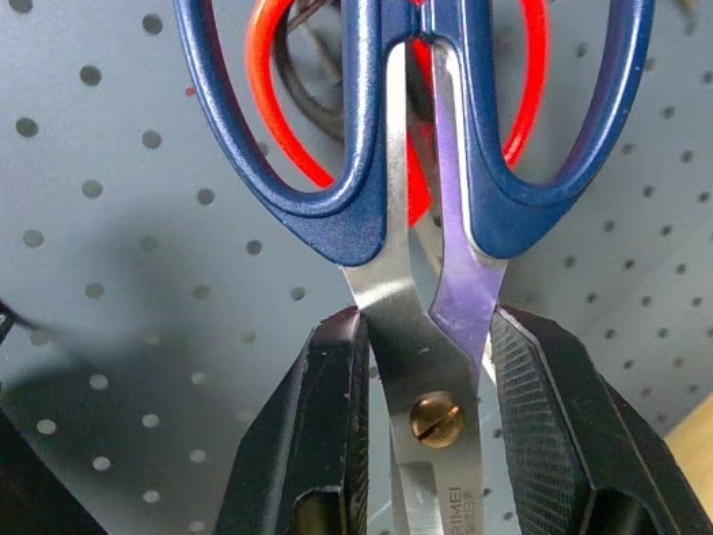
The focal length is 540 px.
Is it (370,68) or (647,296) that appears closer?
(370,68)

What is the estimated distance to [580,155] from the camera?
90mm

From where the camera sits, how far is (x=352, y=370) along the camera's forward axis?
7.8cm

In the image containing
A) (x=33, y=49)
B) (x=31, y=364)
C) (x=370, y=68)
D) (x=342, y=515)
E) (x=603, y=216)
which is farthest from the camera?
(x=603, y=216)

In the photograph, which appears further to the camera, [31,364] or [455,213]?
[31,364]

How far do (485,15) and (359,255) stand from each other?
0.149ft

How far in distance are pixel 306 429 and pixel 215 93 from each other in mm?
54

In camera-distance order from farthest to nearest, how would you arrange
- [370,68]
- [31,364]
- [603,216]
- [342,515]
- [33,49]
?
[603,216] > [31,364] > [33,49] > [370,68] > [342,515]

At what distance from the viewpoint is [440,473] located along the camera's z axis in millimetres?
103

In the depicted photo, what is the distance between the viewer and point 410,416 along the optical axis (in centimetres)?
10.0

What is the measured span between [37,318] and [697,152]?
273mm

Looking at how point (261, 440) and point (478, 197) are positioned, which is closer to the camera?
point (261, 440)

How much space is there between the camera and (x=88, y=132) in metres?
0.172

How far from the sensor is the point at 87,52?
0.165 meters

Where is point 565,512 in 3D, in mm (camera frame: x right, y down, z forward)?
(26, 30, 63)

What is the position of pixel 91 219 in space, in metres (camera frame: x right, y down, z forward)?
(-0.087, -0.016, 0.180)

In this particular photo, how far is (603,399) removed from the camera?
70 millimetres

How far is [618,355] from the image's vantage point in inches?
10.12

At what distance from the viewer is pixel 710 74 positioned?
0.717 feet

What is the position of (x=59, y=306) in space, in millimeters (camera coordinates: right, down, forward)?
(-101, 13, 184)

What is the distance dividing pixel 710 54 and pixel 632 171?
5.7 cm

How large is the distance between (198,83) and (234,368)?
5.60 inches

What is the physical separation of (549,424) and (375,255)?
1.54 inches
